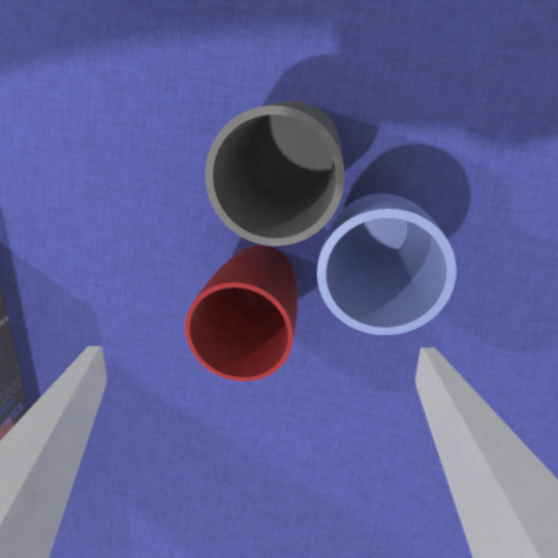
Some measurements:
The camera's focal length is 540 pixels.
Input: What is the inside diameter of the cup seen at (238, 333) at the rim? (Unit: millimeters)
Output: about 45 mm
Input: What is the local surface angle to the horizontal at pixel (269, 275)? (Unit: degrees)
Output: about 88 degrees
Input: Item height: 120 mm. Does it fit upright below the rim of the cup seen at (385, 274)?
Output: no
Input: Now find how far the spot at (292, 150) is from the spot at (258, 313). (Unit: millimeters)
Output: about 91 mm
